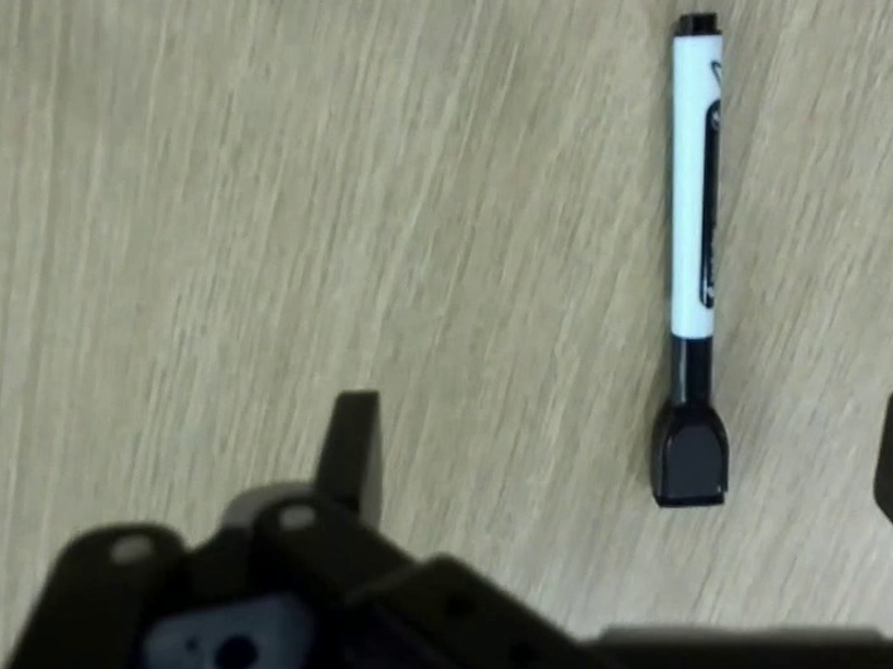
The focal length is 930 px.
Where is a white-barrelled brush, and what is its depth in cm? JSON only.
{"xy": [692, 260], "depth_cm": 21.8}
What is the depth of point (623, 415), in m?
0.239
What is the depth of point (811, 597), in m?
0.256
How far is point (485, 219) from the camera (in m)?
0.222
